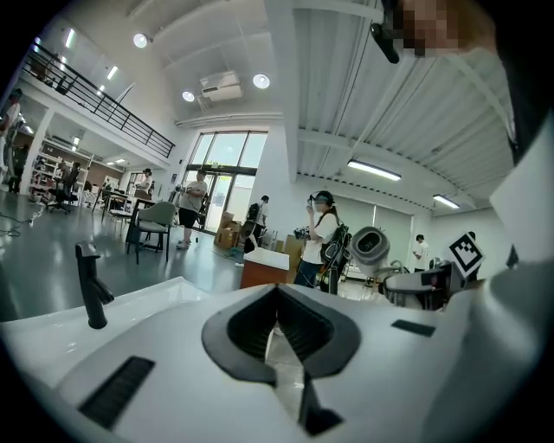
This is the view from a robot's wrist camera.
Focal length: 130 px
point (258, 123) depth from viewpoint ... 4.22 m
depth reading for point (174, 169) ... 4.49 m
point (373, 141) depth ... 1.71 m
